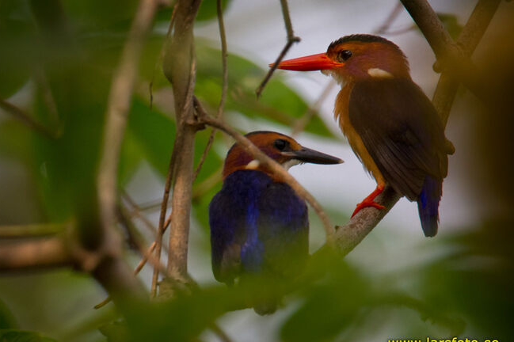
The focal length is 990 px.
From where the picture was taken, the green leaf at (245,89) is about 39.3 centimeters away.
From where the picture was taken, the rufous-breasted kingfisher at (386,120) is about 42.3 centimeters away.
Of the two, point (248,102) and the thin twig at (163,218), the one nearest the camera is the thin twig at (163,218).
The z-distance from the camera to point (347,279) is 20.1 centimeters.
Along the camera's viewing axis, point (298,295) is 20.9 centimeters out.
